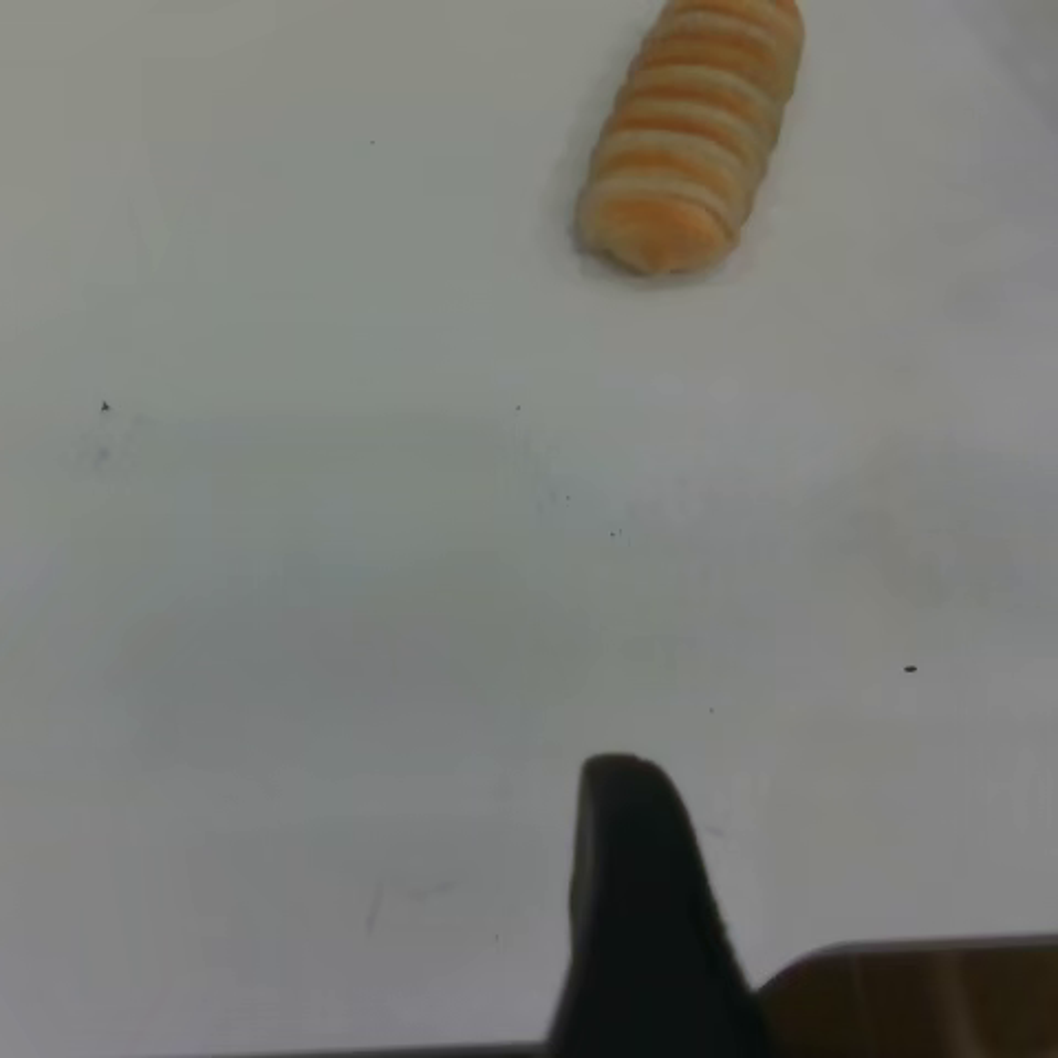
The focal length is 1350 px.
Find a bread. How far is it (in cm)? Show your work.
Position in the image: (684, 153)
Edges: (617, 99), (767, 155)
Size in the image = sqrt((767 - 617)**2 + (155 - 99)**2) = 160 px
Real size ~ 6.3 cm
Depth = focal length * real size / size in the image = 1350 * 6.3 / 160 = 53.2 cm
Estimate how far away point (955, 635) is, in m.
0.466
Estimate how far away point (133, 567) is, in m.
0.480
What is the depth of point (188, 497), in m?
0.493
